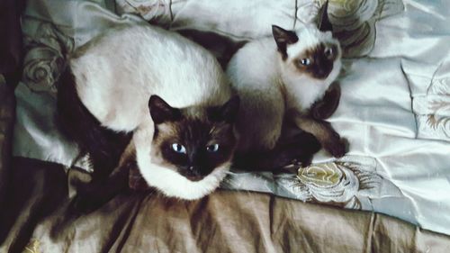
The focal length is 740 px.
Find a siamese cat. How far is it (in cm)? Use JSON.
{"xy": [149, 112], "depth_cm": 94.9}
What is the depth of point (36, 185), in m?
0.969
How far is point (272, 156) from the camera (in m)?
1.026
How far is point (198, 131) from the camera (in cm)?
92.8
